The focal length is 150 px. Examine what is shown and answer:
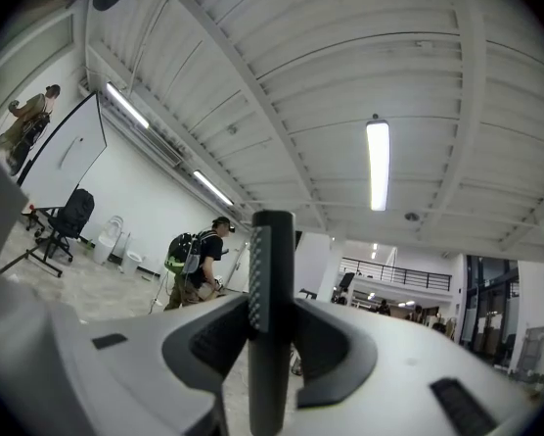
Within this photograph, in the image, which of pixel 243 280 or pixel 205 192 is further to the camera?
pixel 243 280

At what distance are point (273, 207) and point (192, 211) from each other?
2392 millimetres

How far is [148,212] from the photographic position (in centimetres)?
307.8

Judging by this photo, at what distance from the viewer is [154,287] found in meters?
2.58

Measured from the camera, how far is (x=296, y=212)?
3.37m

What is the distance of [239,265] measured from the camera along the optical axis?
16.017ft

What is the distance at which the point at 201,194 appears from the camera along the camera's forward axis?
3.87 m

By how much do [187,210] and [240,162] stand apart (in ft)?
7.84

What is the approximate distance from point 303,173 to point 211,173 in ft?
6.69

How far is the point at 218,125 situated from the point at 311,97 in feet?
4.69

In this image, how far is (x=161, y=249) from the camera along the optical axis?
337.8 centimetres

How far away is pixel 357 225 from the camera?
2.73m

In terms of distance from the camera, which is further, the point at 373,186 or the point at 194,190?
the point at 194,190

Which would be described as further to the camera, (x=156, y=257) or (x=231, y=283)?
(x=231, y=283)

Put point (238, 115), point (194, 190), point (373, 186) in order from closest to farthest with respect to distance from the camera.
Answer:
point (373, 186) → point (238, 115) → point (194, 190)

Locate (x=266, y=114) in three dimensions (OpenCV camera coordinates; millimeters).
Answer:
(-57, -1096, 1382)

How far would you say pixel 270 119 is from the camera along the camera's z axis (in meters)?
1.44

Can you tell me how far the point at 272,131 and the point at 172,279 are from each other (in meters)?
3.93

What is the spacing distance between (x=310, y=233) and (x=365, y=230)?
1373 millimetres

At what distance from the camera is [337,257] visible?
2.63 meters

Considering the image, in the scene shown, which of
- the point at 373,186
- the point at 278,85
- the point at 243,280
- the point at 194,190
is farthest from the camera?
the point at 243,280

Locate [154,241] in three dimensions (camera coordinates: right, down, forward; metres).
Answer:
(-3.072, 0.592, 3.224)

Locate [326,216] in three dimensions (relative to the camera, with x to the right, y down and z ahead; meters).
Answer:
(1.146, -0.045, 3.008)
